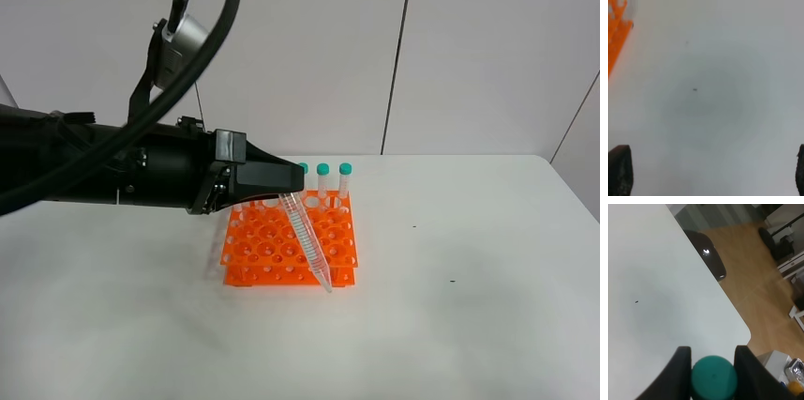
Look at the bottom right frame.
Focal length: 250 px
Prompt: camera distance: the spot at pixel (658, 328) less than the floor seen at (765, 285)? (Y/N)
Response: Y.

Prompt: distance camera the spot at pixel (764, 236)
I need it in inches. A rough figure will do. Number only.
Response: 119

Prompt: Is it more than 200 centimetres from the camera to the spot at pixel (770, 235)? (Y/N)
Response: Y.

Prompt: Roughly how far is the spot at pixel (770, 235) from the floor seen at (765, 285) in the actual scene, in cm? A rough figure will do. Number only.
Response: 96

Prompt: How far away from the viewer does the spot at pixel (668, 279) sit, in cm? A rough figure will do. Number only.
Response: 41

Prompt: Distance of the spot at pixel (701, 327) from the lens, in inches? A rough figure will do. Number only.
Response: 16

